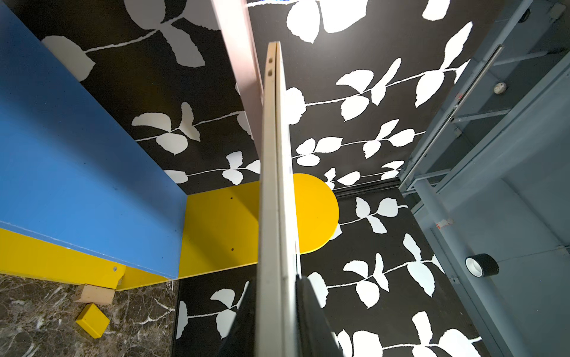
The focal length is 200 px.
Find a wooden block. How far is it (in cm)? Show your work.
Pixel: (99, 295)
Opposite edges: (75, 292), (112, 298)
Apparent size = √((112 - 75)² + (298 - 292)²) = 37 px
Actual size ≈ 6.9 cm
Distance from the camera = focal length · actual size / apparent size = 200 · 6.9 / 37 = 37.3 cm
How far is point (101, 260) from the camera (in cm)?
41.6
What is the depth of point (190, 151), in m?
0.580
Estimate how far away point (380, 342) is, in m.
0.630
